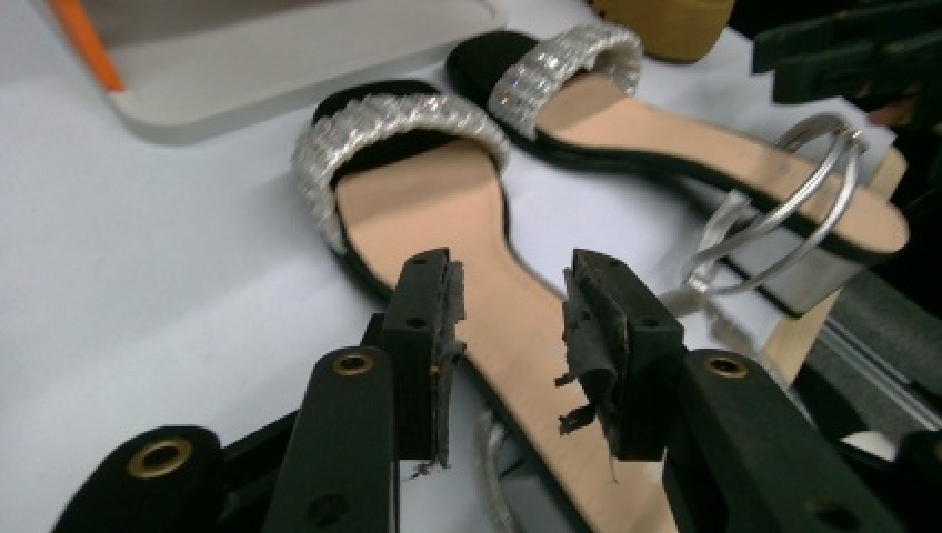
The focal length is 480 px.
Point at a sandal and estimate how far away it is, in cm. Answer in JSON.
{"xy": [552, 85], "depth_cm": 24.6}
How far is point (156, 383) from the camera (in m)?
0.159
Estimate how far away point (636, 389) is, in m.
0.077
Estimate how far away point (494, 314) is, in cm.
17.7
